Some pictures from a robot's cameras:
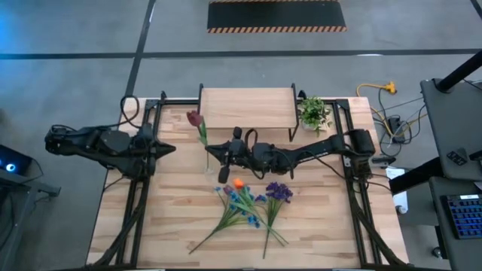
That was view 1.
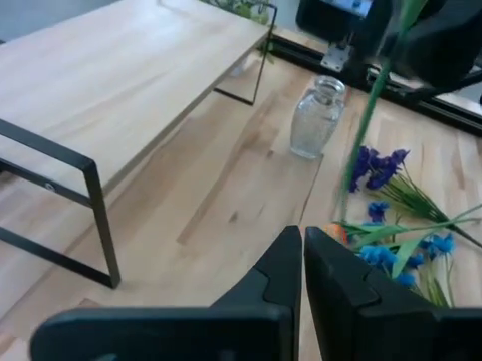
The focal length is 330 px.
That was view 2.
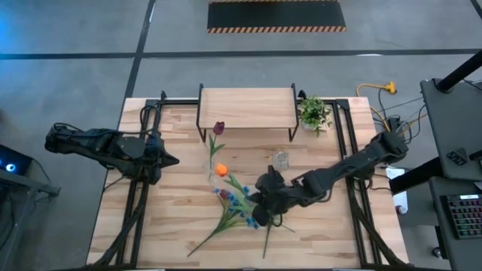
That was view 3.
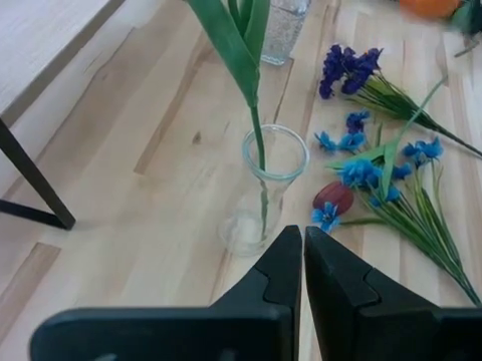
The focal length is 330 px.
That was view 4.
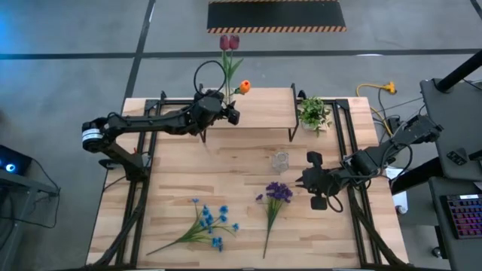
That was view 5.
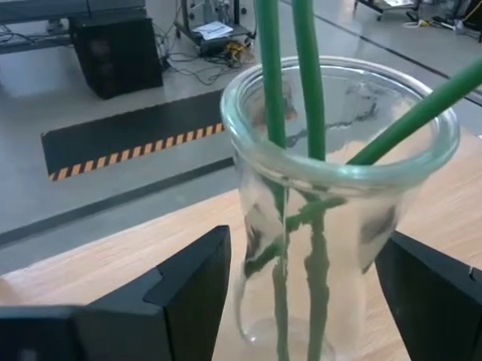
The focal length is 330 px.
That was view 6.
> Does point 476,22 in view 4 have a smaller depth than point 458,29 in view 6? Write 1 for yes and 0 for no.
1
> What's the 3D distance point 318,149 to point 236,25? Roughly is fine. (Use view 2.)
202 mm
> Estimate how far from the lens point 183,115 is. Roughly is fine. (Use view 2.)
303 mm
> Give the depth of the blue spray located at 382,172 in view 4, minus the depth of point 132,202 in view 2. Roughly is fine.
-80 mm
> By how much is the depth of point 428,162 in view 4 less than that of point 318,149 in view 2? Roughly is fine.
102 mm
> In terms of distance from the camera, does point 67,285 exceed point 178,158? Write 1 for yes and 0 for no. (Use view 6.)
0
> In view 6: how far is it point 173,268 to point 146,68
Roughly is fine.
2602 mm
